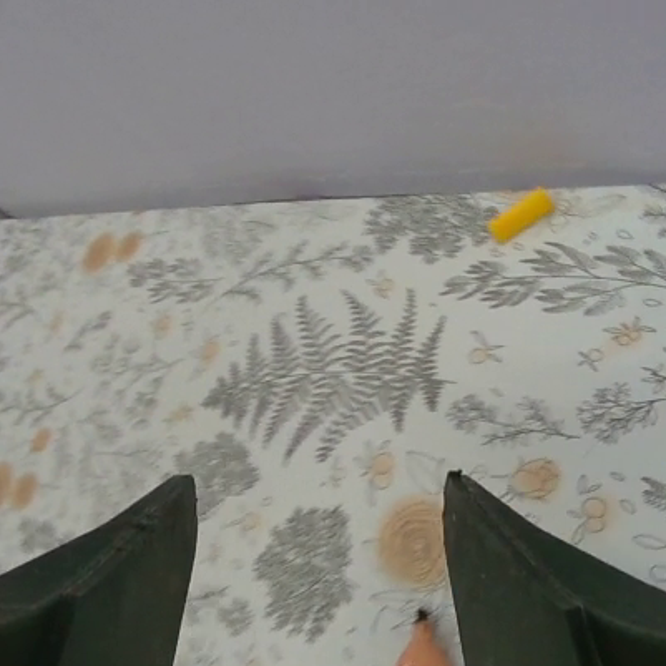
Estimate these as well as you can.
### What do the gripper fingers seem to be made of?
They seem to be made of dark plastic or rubber.

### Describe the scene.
A pale surface printed with grey ferns, leafy sprigs and orange-tan details fills most of the view, with a plain greyish-purple area behind it. A small yellow object lies near the far edge. Two dark gripper fingers reach in from the bottom corners, with an orange-pink tip with a dark point between them.

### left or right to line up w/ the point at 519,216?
Right.

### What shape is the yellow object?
It is a short, straight cylinder-like piece.

